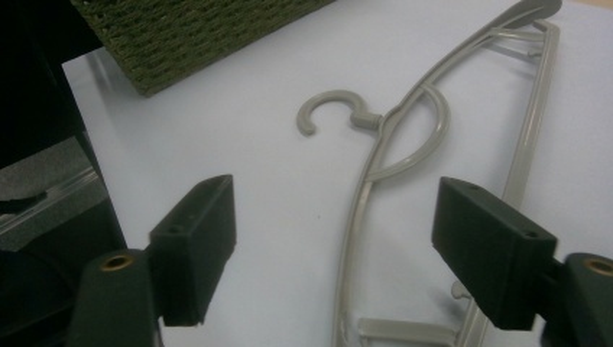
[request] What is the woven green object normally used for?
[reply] Holding or storing items.
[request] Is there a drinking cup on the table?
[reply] No, there is not.
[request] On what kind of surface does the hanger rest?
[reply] The hanger rests on a plain white tabletop.
[request] depth from camera for the spot at (457, 252)
Report lengths in cm. Digits only.
[reply] 9.0
[request] Out of the spot at (592, 58) and the green basket located at (187, 36), which one is the farther away?
[reply] green basket located at (187, 36)
[request] Judging from the image, how far is the green basket located at (187, 36) from the spot at (354, 243)? Report lengths in cm. Digits only.
[reply] 30.4
